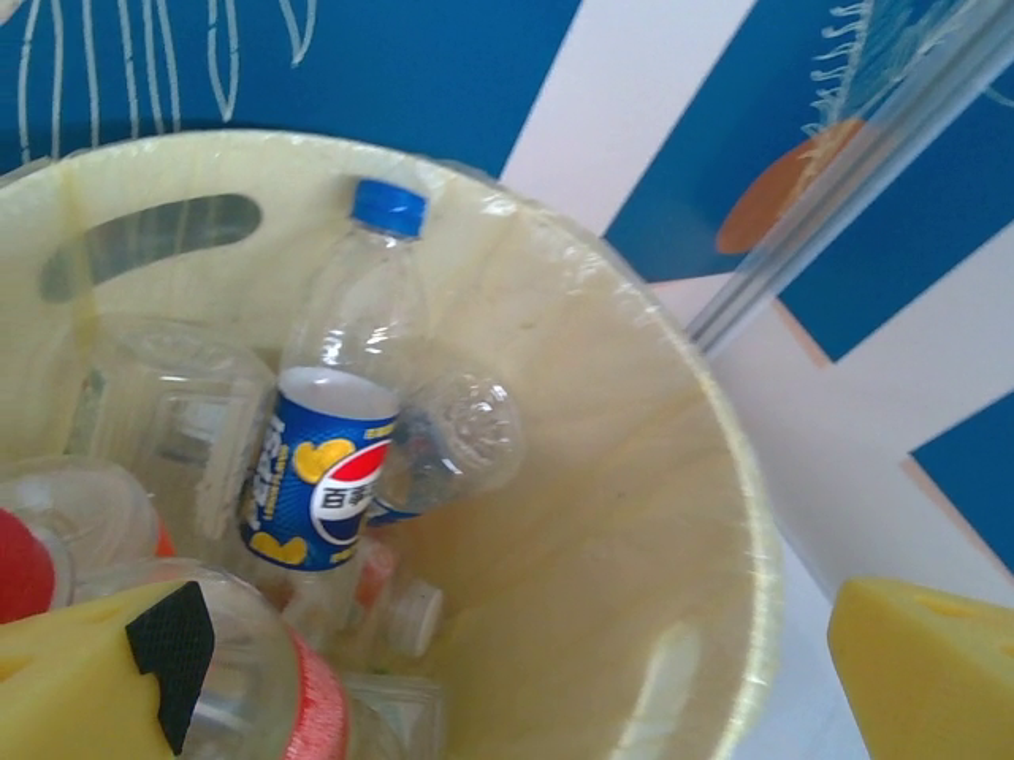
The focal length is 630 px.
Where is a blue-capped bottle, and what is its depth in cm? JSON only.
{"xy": [360, 323], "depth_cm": 26.3}
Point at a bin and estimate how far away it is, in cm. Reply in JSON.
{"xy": [610, 581], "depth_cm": 27.0}
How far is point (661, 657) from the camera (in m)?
0.219
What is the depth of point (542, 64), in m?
0.325
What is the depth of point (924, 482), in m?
0.594
